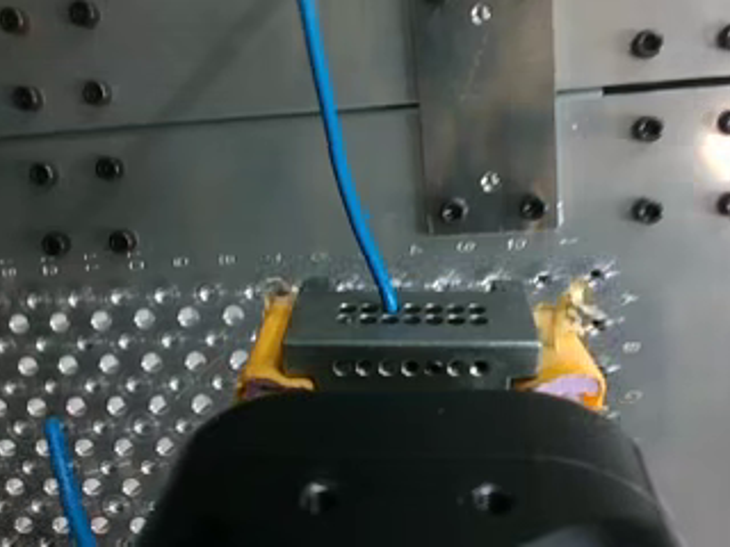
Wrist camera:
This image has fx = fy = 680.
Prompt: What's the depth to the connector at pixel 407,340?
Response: 5 in

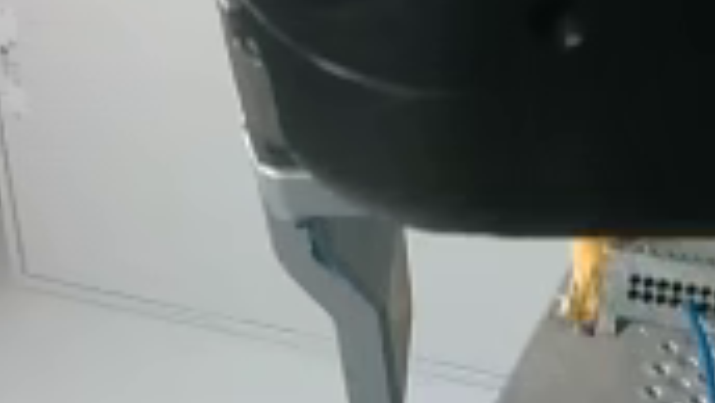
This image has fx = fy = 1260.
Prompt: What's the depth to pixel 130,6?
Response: 66 in

